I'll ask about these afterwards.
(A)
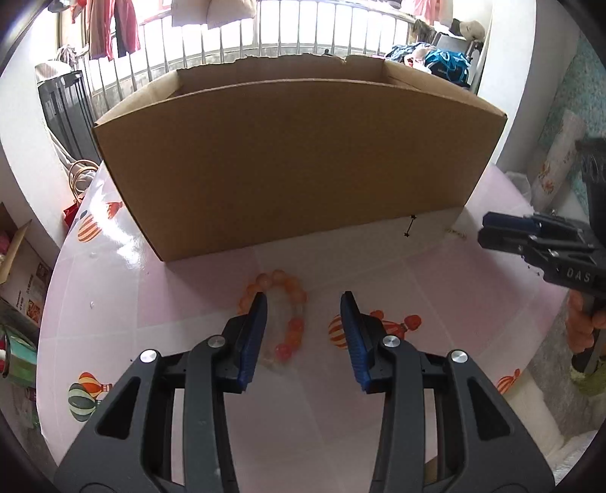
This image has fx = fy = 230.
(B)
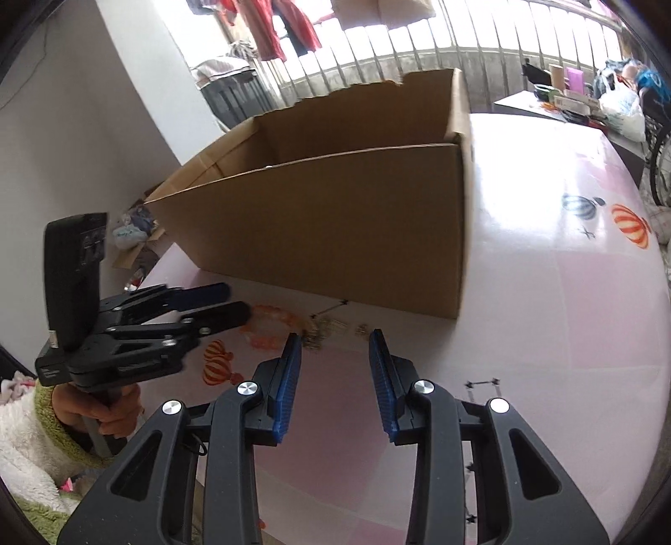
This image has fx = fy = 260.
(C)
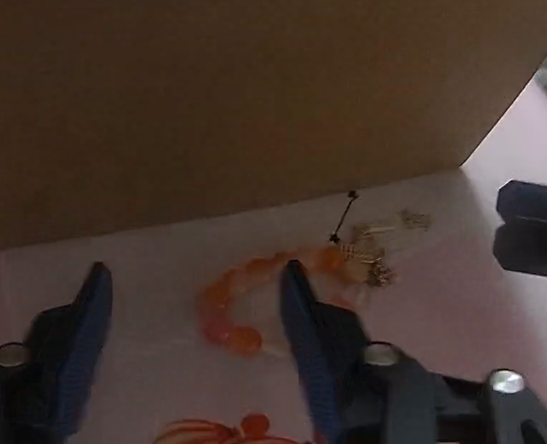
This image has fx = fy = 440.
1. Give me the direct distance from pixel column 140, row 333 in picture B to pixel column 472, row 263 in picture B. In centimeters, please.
23.5
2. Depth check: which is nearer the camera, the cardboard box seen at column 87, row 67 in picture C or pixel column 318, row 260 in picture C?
cardboard box seen at column 87, row 67 in picture C
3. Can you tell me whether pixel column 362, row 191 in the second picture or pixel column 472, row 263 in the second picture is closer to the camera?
pixel column 362, row 191 in the second picture
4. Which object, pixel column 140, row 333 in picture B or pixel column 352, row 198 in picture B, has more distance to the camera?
pixel column 140, row 333 in picture B
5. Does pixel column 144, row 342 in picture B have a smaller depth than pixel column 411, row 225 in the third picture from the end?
Yes
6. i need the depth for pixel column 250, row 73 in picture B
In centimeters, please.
111.3
